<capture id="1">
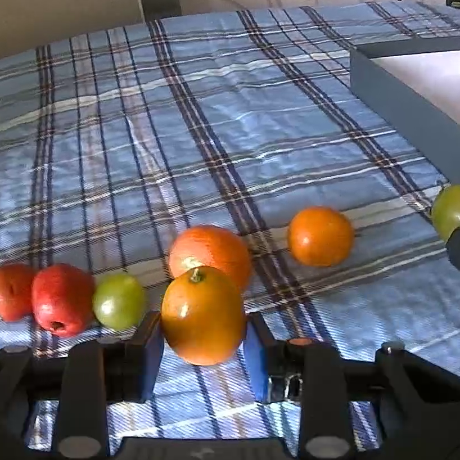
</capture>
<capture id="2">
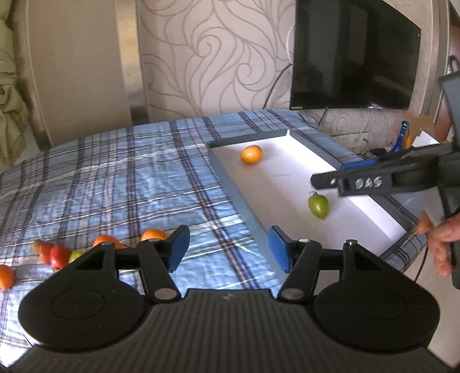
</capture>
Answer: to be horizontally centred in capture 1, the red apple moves right.
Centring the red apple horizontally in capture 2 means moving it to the right.
